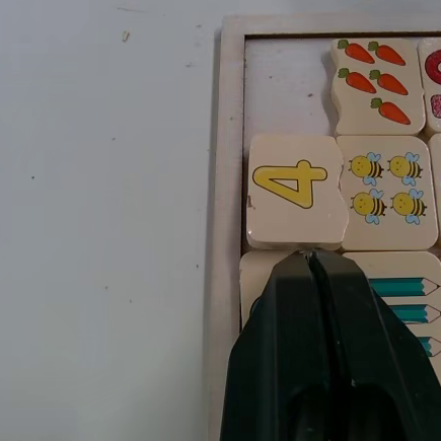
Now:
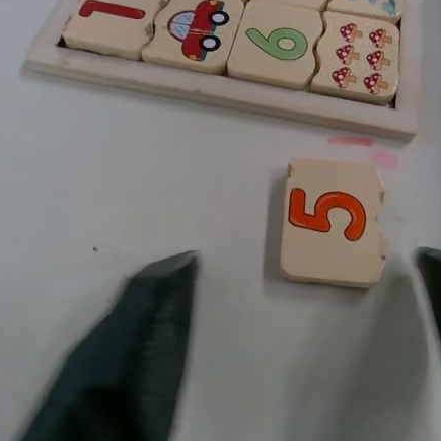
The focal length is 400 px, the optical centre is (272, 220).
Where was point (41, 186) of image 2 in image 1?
out of view
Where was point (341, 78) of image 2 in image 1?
out of view
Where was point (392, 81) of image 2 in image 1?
out of view
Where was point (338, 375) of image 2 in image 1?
out of view
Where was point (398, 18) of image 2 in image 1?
out of view
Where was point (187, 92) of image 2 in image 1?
out of view
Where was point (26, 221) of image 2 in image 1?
out of view
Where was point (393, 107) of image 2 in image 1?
out of view
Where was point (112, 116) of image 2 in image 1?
out of view
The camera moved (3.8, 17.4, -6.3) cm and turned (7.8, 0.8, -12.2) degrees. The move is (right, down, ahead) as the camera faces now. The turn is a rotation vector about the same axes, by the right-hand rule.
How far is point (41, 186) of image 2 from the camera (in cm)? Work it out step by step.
Match in image 1: out of view, so can't triangulate
Estimated depth ≈ 10.9 cm
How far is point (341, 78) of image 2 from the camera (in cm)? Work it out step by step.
Match in image 1: out of view, so can't triangulate
Estimated depth ≈ 12.9 cm
